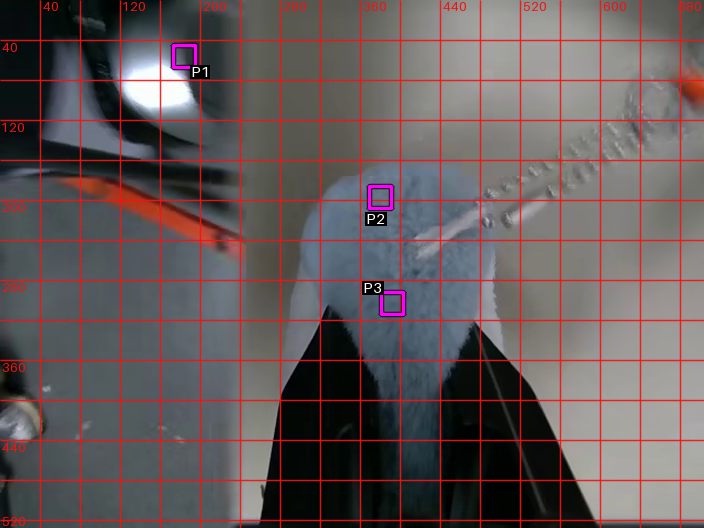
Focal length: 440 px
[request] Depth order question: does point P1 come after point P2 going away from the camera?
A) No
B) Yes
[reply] B
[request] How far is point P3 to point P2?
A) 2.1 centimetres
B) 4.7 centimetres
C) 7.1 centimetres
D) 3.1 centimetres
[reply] A
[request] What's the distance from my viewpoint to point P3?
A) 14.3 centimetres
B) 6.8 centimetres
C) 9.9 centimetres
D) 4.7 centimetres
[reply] B
